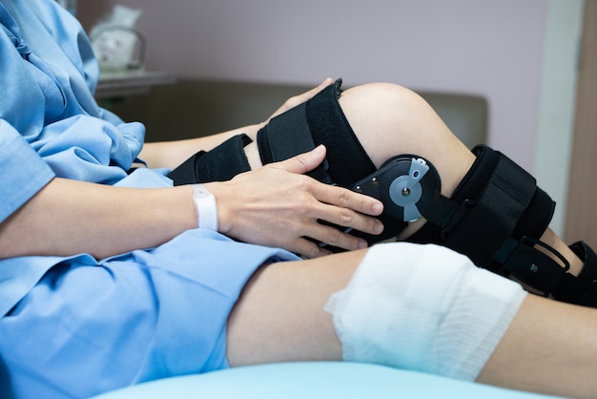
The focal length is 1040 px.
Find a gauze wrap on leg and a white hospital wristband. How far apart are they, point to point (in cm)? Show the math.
Gauze wrap on leg: pixel (423, 311), depth ≈ 101.4 cm
White hospital wristband: pixel (205, 207), depth ≈ 116.2 cm
Gap in the image plane ≈ 24.8 cm
Depth gap = 116.2 - 101.4 = 14.8 cm
Straight-line distance = sqrt(gap in the image plane^2 + depth gap^2) = sqrt(24.8^2 + 14.8^2) = 28.9 cm
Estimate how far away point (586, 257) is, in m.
1.293
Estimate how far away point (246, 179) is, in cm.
121.8
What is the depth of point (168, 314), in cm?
104.9
